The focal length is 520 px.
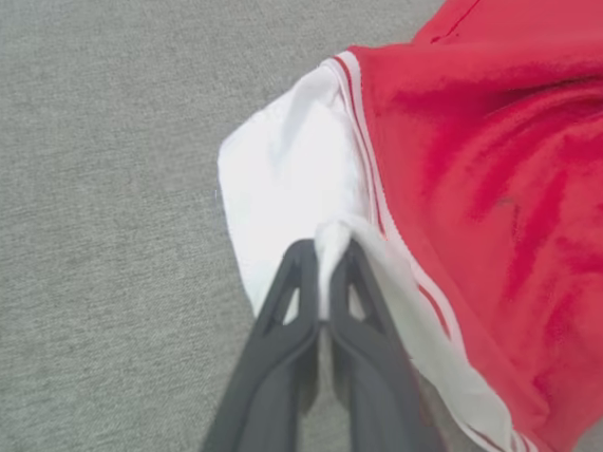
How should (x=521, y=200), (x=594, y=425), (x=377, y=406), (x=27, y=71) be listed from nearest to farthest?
(x=377, y=406) → (x=594, y=425) → (x=521, y=200) → (x=27, y=71)

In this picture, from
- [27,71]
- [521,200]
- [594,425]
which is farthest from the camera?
[27,71]

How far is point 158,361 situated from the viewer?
184 millimetres

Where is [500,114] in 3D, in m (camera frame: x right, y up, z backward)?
(0.091, 0.052, -0.229)

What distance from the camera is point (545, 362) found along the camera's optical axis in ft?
0.584

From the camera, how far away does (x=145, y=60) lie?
0.269m

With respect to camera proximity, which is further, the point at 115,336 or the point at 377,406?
the point at 115,336

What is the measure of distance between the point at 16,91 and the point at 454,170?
211 mm

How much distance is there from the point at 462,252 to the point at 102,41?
21.6 centimetres

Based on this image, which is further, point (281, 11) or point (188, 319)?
point (281, 11)

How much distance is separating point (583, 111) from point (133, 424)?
22.8 cm

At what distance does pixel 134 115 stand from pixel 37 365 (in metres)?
0.118

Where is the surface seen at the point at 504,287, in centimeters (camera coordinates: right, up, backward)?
(7.7, -2.4, -19.2)

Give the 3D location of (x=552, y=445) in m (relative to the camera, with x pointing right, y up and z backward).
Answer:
(0.083, -0.073, -0.163)

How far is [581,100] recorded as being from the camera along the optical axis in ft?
0.745

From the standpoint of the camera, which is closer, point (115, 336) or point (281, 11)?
point (115, 336)

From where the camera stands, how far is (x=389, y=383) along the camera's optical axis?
69 mm

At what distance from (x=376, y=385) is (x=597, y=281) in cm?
16.1

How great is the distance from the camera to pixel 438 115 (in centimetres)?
22.3

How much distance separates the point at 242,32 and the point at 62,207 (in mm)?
135

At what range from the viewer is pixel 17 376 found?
181mm

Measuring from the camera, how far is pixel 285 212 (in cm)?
15.9

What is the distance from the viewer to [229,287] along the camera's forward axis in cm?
19.8
